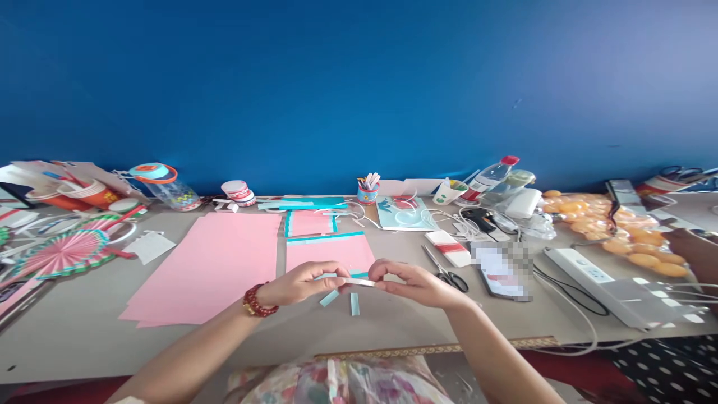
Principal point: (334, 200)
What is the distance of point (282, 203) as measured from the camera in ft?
1.812

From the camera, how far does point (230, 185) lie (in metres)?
0.500

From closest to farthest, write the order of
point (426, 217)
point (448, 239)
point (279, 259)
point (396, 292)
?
point (396, 292)
point (279, 259)
point (448, 239)
point (426, 217)

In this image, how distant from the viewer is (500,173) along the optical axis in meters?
0.509

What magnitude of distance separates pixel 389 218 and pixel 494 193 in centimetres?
40.8

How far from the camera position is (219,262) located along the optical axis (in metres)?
0.411

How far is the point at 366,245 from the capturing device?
462mm

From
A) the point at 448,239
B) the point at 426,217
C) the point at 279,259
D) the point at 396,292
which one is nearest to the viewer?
the point at 396,292

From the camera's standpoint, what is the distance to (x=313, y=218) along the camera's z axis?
20.38 inches

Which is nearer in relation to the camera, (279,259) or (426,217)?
(279,259)

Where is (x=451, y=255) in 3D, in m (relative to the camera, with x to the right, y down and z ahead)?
(0.292, 0.182, 0.436)

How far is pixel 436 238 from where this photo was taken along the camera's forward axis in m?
0.477

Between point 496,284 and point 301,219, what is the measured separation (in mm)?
503

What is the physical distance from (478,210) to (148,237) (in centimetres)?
94.9

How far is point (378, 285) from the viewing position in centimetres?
26.3

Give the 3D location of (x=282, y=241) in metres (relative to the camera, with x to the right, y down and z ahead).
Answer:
(-0.138, 0.146, 0.467)

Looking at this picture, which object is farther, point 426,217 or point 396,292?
point 426,217

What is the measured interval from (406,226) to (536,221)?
380 millimetres

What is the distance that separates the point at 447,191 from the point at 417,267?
0.403 m

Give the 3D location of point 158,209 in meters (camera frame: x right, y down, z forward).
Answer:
(-0.539, 0.040, 0.538)

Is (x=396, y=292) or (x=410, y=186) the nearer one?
(x=396, y=292)

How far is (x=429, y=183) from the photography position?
57.2 cm

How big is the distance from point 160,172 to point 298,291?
493 mm
